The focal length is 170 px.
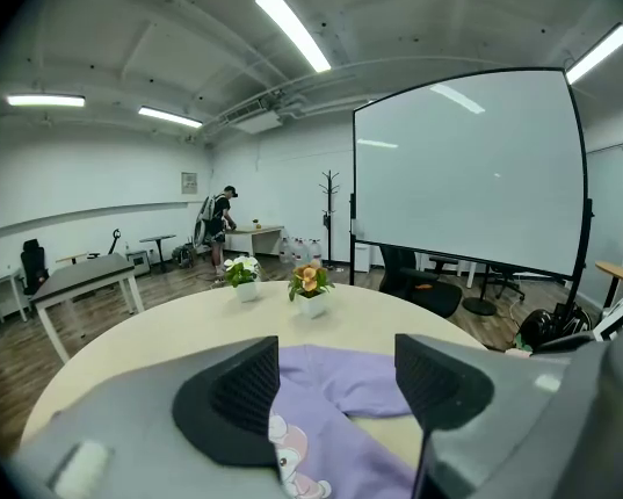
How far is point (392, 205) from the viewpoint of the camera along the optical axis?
879 mm

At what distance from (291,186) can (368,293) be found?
321.1cm

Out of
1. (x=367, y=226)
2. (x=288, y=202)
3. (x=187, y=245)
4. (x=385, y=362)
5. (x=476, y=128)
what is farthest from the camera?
(x=187, y=245)

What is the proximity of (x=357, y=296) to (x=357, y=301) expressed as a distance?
30 mm

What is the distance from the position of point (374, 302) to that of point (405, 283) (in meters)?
0.790

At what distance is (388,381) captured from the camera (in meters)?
0.225

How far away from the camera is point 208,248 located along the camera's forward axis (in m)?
4.570

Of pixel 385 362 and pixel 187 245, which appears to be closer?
pixel 385 362

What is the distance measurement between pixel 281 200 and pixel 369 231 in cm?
286.3

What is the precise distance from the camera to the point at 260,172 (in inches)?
146.62

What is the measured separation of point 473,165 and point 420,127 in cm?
32.7

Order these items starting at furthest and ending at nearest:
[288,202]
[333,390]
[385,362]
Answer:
[288,202], [385,362], [333,390]

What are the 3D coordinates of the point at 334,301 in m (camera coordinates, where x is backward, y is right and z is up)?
(-0.545, 0.072, -0.166)

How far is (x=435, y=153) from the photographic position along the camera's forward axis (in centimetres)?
63.1

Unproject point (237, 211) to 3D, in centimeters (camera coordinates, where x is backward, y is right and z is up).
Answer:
(-422.6, -185.0, 92.7)

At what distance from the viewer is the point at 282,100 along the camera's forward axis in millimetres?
2589

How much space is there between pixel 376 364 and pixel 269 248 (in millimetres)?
3873

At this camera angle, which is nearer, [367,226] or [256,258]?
[367,226]

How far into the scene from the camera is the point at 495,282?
1.780 meters

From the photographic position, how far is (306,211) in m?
3.326

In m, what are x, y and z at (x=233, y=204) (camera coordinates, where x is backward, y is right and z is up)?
(-4.249, -1.965, 1.112)

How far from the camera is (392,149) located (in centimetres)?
80.6

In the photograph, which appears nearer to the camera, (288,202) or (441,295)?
(441,295)
